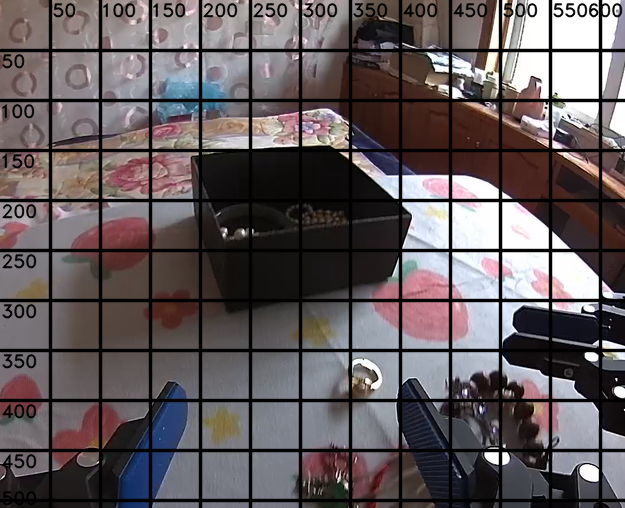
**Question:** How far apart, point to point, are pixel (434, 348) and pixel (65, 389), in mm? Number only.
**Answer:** 228

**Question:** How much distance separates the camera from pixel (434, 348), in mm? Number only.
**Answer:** 215

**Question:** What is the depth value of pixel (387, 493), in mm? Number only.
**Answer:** 137

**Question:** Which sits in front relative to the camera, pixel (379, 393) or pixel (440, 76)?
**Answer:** pixel (379, 393)

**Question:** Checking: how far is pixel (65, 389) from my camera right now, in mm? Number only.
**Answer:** 152

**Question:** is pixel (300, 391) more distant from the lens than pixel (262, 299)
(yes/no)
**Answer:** No.

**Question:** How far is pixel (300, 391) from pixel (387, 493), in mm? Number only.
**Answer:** 71

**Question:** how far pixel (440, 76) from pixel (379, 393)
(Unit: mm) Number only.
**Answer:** 1800

